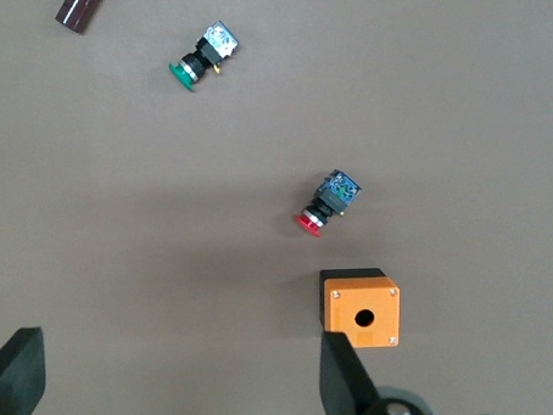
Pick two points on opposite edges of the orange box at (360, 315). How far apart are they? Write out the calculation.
True size ≈ 8.8 cm
Edge pixels: (360, 269), (360, 346)
Size in the image = 346 − 269 = 77 px
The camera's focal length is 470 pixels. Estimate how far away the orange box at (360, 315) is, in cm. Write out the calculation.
Distance = focal length × true size / size in the image = 470 × 8.8 / 77 = 53.7 cm
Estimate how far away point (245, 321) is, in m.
0.60
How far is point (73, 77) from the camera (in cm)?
55.5
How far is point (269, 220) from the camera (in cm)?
57.7
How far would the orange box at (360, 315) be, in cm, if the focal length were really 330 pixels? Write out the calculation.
Distance = focal length × true size / size in the image = 330 × 8.8 / 77 = 37.7 cm
